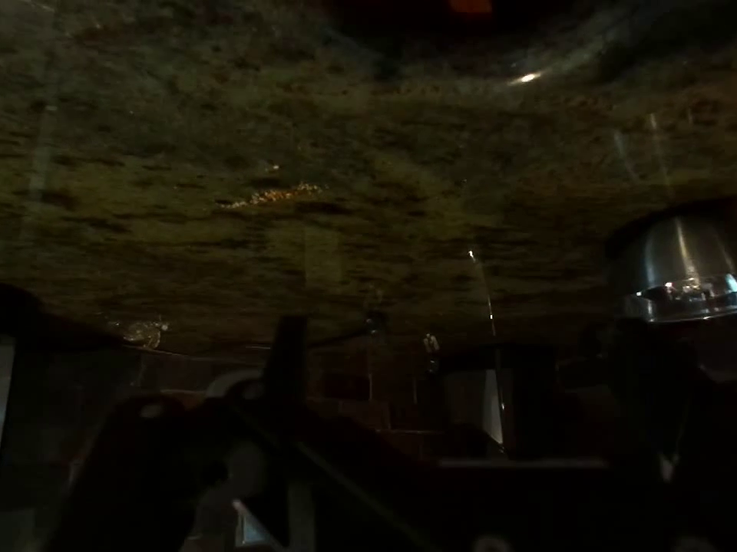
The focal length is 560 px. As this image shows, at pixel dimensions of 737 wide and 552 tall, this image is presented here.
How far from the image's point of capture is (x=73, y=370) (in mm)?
763

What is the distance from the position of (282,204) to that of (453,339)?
474 mm

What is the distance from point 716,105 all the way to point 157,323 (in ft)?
1.839

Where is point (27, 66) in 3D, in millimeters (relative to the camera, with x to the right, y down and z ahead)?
(-146, -90, 237)

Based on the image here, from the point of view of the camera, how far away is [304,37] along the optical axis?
0.232 m

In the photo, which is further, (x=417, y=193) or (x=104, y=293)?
(x=104, y=293)

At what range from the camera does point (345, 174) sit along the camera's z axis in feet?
1.115

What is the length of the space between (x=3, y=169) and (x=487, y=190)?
0.292 meters

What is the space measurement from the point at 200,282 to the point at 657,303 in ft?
1.268

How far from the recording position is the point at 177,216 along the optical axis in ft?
1.253

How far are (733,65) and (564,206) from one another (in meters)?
0.145

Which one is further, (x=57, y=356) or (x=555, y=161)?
(x=57, y=356)

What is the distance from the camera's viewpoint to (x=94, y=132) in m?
0.285

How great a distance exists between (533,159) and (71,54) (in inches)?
9.73

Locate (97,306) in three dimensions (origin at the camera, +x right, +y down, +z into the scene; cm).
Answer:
(-27.8, 3.1, 56.6)

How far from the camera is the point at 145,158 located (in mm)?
310

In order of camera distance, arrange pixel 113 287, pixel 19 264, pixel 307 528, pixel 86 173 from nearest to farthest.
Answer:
pixel 307 528, pixel 86 173, pixel 19 264, pixel 113 287

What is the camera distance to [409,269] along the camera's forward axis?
1.678ft

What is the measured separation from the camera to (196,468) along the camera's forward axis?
11.2 cm

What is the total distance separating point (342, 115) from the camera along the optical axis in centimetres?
28.4

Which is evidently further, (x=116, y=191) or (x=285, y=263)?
(x=285, y=263)

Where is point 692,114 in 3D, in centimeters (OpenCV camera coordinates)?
(17.0, -8.5, 30.4)

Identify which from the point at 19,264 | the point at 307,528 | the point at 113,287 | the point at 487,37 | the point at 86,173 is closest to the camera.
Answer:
the point at 307,528
